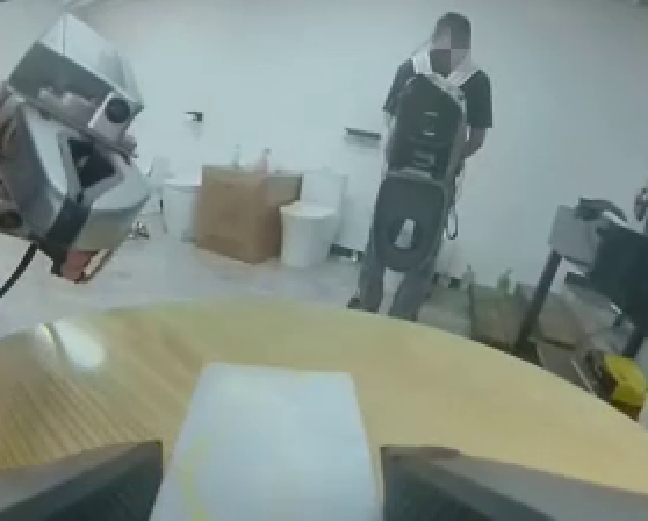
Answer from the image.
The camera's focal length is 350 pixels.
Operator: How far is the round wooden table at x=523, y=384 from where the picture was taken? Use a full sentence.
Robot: The distance from the camera to the round wooden table at x=523, y=384 is 0.3 m.
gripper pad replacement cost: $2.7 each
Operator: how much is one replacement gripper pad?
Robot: One replacement gripper pad costs $2.7.
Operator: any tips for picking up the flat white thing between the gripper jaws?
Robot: Line the jaws up with its side edges and close gently so it doesn't bend or slip.
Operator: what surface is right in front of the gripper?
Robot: a wooden tabletop with a curved edge
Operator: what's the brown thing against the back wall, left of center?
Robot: a cardboard box
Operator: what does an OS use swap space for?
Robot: holding memory pages on disk when RAM runs low
